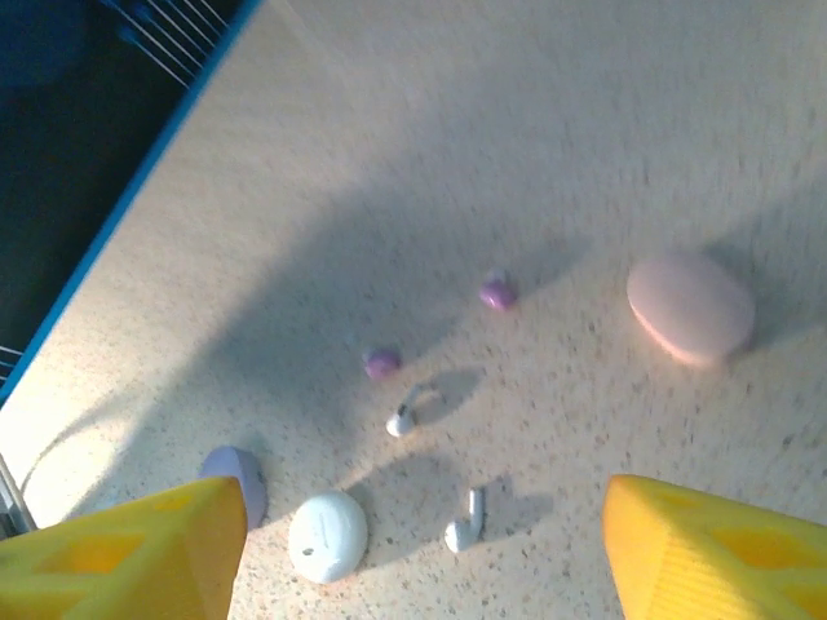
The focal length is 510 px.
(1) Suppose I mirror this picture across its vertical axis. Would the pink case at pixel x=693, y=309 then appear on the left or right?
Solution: left
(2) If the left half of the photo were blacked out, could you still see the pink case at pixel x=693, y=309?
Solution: yes
